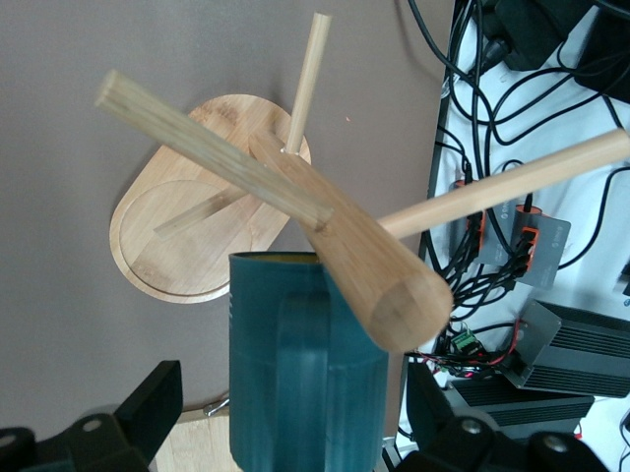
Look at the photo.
How far left/right must the TCP travel to sit in line with the thick central peg at (364,251)? [millimetres]
Right 24 millimeters
How far left/right must the TCP travel to sit in line with the thinner pegs at (217,147)? [millimetres]
Left 17 millimeters
